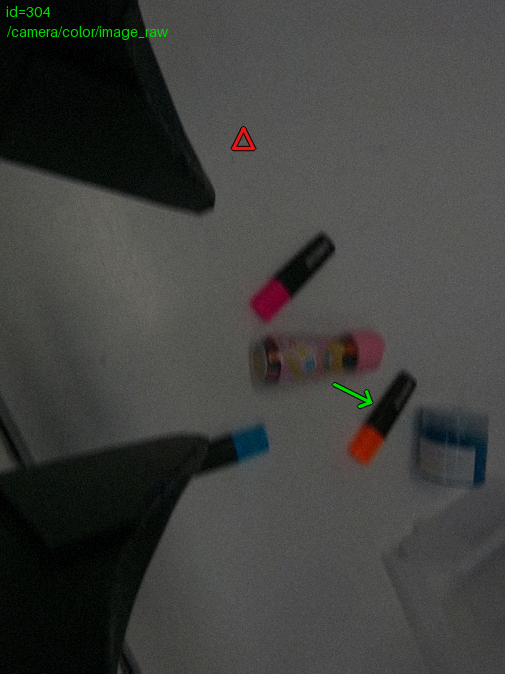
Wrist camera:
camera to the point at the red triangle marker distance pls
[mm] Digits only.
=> 395
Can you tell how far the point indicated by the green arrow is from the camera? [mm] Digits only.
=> 440
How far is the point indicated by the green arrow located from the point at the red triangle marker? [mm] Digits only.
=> 297
